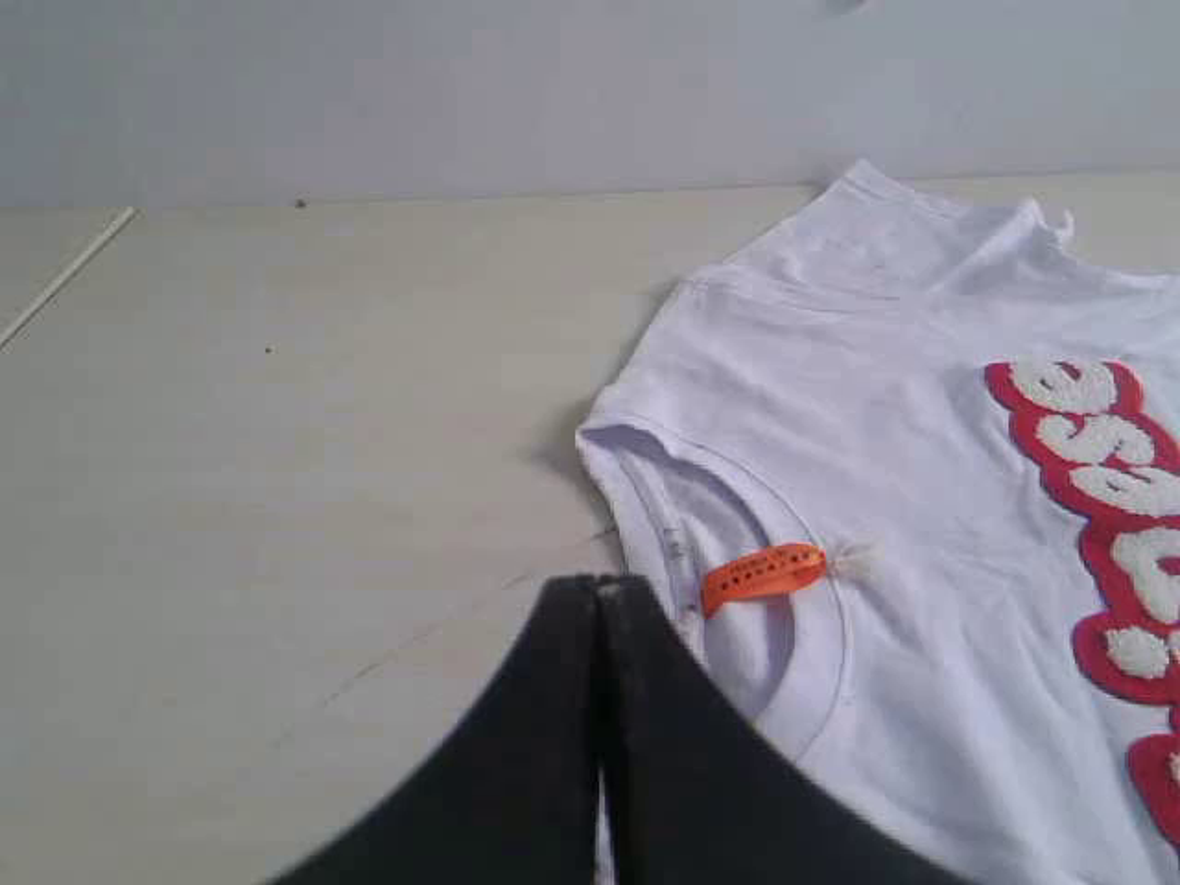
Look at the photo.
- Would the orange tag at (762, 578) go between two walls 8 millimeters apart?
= No
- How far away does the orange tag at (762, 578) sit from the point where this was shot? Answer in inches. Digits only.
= 13.7
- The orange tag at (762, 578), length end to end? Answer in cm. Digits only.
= 5.1
